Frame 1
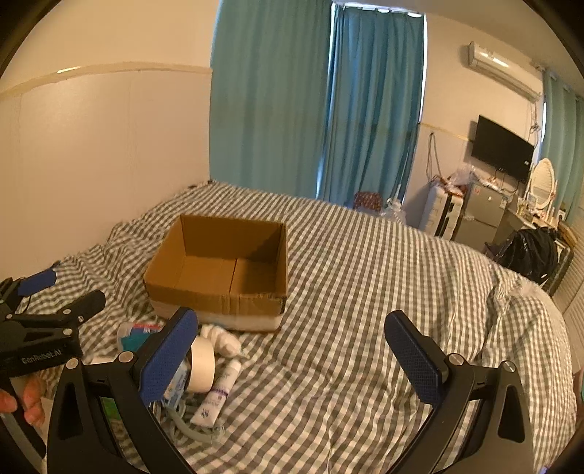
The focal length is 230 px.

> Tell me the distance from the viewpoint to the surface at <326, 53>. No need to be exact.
It's 154 cm away.
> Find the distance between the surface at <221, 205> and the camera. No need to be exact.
It's 69 cm away.
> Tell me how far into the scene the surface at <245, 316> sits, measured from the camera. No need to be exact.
Estimated at 31 cm.
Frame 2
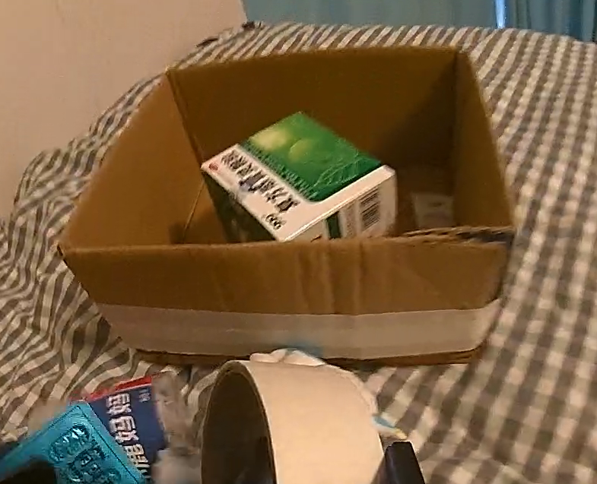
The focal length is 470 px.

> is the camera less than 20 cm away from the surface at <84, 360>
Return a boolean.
false
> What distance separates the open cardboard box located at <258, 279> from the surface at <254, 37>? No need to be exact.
The distance is about 61 cm.
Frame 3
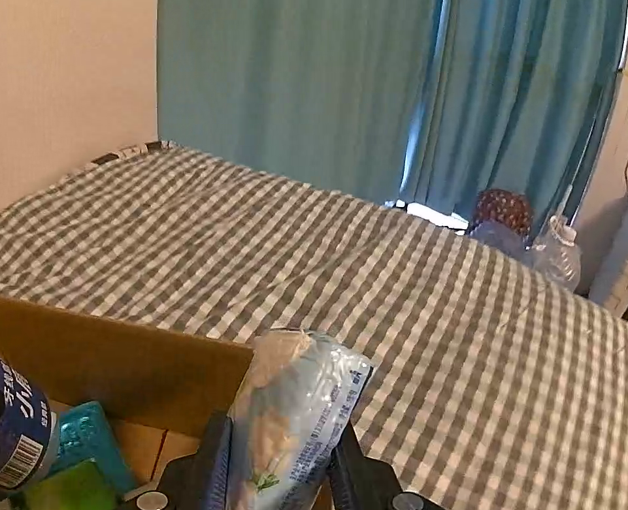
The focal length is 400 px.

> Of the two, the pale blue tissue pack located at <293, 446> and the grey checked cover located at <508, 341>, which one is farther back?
It's the grey checked cover.
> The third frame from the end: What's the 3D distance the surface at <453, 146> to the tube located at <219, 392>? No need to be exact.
I get 236 cm.
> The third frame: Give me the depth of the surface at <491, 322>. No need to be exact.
Estimated at 35 cm.
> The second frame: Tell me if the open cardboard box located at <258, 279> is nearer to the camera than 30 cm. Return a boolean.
true
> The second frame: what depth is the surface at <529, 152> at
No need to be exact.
36 cm, roughly.
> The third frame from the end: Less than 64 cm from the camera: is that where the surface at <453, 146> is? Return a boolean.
false
